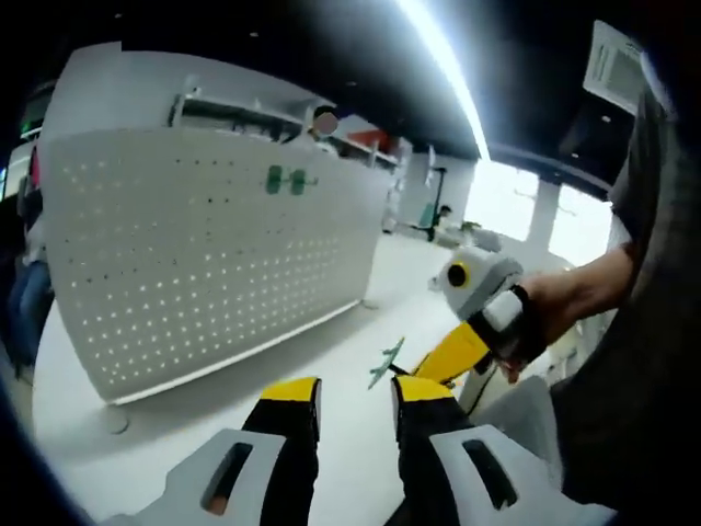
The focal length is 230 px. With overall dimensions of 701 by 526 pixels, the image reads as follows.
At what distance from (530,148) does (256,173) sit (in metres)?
4.93

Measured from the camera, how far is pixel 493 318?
0.420ft

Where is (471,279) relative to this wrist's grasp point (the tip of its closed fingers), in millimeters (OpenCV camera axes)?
(114, -39, 76)

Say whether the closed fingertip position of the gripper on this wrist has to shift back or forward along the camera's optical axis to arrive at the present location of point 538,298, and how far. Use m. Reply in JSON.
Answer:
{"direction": "forward", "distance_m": 0.040}

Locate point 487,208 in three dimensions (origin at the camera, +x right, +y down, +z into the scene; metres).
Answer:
(2.946, -1.299, 4.376)

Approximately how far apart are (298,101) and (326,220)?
10.808 ft

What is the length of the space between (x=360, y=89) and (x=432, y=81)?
1069mm

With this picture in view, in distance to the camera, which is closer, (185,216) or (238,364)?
(185,216)

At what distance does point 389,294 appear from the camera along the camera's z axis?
78.9 centimetres

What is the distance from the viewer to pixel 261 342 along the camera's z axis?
410mm

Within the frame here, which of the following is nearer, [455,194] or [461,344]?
[461,344]

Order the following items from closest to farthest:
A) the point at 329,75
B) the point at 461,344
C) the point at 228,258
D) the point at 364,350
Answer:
the point at 461,344 < the point at 228,258 < the point at 364,350 < the point at 329,75

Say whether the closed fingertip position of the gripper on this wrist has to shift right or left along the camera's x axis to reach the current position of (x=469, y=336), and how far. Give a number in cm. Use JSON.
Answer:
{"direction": "right", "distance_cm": 6.9}

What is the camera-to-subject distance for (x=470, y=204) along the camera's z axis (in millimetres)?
4610

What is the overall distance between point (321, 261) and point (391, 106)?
3.88 metres

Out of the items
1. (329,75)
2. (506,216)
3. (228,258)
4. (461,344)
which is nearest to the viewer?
(461,344)

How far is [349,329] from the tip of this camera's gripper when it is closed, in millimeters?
433

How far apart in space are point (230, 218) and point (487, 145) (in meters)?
4.96

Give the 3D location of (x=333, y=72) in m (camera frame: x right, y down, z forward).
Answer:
(-0.267, -2.599, 2.284)

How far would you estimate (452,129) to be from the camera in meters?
3.61

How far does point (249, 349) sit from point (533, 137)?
4.62 meters

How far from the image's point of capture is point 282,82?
2.34 m

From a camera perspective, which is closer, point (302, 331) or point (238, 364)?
point (238, 364)

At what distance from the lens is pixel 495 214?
14.048 feet

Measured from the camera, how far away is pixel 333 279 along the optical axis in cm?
54.2

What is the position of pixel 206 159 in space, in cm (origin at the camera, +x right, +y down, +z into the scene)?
(-18.3, -13.5, 22.4)

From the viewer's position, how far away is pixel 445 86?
7.467 feet
